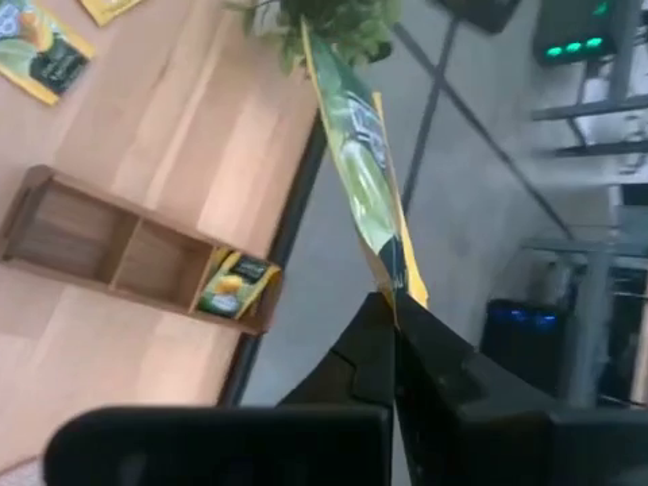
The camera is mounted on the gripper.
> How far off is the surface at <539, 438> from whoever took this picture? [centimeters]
4
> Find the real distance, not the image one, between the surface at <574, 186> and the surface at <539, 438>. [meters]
4.05
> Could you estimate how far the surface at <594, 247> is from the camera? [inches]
116
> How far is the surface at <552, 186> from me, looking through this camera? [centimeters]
327
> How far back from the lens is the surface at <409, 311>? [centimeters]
9
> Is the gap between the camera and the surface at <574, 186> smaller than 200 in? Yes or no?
Yes.
